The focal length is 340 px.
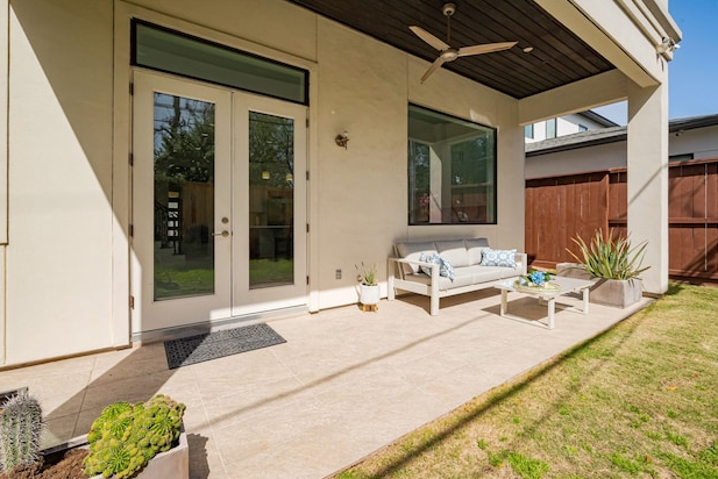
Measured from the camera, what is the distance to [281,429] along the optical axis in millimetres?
1985

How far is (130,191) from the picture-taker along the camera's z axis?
324cm

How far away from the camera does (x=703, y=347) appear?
3175mm

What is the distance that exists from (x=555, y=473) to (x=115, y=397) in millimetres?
2689

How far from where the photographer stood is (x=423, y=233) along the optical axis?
18.5 ft

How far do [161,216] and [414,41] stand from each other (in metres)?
4.14

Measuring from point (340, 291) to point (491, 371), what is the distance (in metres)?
2.35

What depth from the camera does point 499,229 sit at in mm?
6847

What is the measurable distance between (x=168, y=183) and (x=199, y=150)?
0.47 meters

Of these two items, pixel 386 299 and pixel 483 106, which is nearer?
pixel 386 299

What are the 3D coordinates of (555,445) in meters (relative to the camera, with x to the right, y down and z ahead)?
(1.04, 1.09, 1.81)

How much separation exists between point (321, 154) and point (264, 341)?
94.1 inches

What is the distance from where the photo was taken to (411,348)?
10.6 feet

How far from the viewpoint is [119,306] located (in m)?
3.17

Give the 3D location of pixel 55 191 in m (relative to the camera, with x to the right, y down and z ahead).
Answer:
(-2.54, -0.40, 2.89)

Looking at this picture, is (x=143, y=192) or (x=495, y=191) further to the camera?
(x=495, y=191)

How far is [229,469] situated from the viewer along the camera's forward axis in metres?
1.67

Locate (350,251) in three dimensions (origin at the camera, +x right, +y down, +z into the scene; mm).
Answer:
(-110, 170, 4718)

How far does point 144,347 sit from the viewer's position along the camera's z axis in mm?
3264

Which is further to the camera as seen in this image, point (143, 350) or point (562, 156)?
point (562, 156)

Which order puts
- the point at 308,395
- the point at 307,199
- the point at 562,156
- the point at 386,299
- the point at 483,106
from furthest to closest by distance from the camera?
1. the point at 562,156
2. the point at 483,106
3. the point at 386,299
4. the point at 307,199
5. the point at 308,395

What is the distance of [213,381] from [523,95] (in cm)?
743

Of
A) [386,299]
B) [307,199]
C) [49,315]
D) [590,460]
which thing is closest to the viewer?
[590,460]
